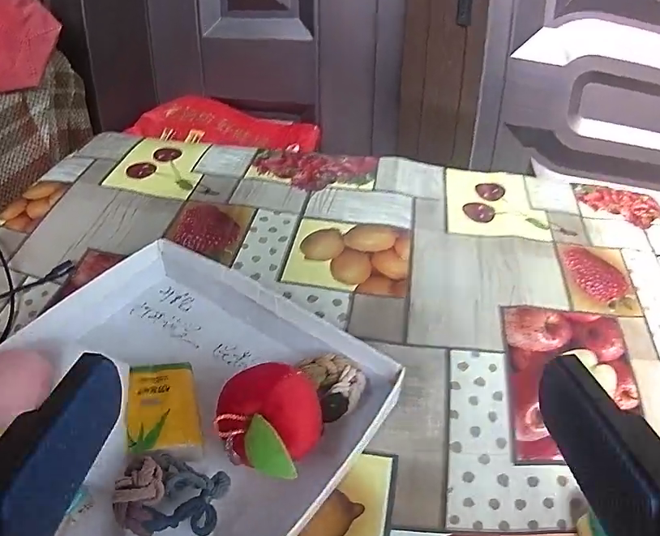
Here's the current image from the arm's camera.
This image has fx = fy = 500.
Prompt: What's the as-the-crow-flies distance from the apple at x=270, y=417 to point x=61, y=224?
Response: Around 37.6 cm

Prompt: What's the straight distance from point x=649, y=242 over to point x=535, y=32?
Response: Around 40.6 cm

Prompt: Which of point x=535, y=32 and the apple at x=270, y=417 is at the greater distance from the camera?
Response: Point x=535, y=32

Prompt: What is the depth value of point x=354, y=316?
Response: Around 44.3 cm

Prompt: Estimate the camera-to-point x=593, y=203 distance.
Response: Around 57.0 cm

